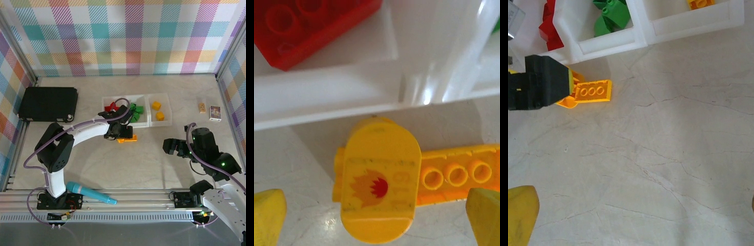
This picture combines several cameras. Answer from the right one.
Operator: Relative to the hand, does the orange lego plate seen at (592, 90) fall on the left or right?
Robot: left
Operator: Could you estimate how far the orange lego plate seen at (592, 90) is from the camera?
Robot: 13.4 in
